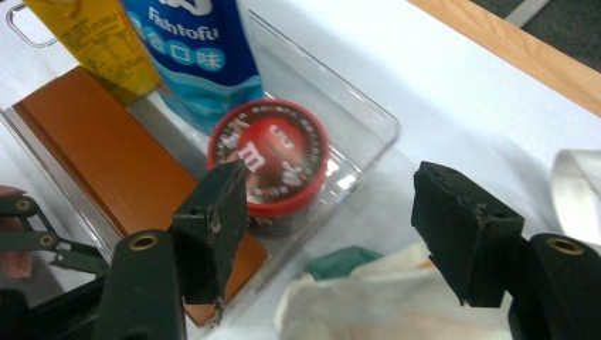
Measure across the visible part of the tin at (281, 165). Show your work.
Real size ≈ 6.7 cm
Opposite edges: (232, 110), (312, 199)
Size in the image = √((312 − 232)² + (199 − 110)²) = 120 px
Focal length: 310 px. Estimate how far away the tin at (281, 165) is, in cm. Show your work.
Depth = focal length × real size ÷ size in the image = 310 × 6.7 ÷ 120 = 17.3 cm
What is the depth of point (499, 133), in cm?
26.2
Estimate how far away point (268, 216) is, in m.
0.160
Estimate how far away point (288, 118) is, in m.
0.170
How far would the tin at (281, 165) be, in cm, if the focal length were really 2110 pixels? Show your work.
Depth = focal length × real size ÷ size in the image = 2110 × 6.7 ÷ 120 = 117.8 cm
